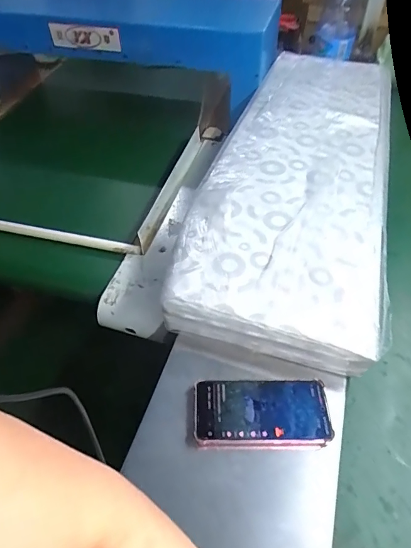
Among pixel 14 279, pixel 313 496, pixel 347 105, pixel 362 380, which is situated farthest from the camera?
pixel 347 105

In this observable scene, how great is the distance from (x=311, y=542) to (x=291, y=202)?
49.0 cm

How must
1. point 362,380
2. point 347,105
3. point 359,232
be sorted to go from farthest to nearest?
point 347,105, point 359,232, point 362,380

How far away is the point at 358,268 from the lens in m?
0.593

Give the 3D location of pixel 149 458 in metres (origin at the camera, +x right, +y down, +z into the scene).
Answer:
(-0.065, 0.216, 0.474)

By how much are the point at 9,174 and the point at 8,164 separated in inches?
1.47

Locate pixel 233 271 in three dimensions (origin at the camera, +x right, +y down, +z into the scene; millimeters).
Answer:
(40, -3, 584)

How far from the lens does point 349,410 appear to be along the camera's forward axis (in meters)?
0.527

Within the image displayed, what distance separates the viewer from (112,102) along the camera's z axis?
1.266 meters

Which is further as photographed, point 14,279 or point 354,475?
point 14,279

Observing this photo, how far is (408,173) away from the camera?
0.832 meters

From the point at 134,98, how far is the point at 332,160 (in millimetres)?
741

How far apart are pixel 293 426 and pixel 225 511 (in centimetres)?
12.0

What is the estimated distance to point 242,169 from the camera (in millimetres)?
758

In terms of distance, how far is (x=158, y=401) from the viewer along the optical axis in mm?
516

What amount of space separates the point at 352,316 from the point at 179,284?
23.7 cm

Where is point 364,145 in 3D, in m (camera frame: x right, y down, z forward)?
(0.323, -0.261, 0.823)

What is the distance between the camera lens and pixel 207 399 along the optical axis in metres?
0.503

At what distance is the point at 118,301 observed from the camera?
714 millimetres

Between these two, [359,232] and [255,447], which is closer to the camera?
[255,447]

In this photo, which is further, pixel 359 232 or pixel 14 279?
pixel 14 279

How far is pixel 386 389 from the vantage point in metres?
0.551

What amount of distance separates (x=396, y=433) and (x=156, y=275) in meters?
0.455
